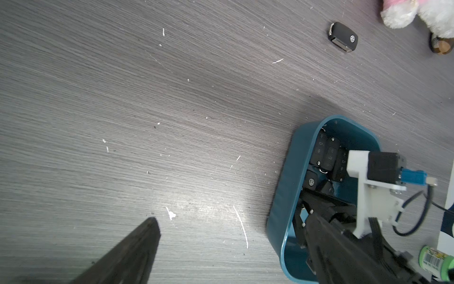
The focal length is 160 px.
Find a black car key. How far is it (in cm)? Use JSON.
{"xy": [320, 148], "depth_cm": 28.8}
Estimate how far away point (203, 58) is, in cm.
24.0
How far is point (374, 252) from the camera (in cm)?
15.8
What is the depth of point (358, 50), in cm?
34.1
